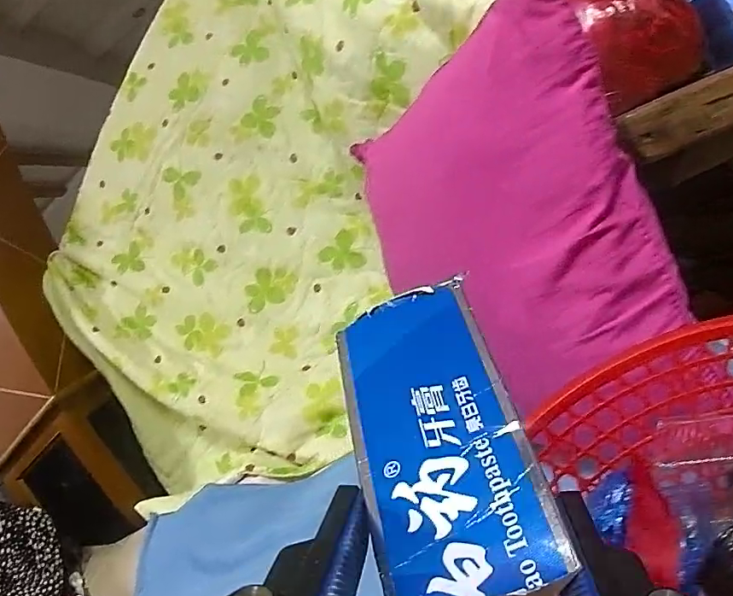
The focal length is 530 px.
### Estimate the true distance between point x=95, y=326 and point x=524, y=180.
1202 mm

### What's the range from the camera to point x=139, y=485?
1202 mm

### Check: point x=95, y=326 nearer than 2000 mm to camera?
yes

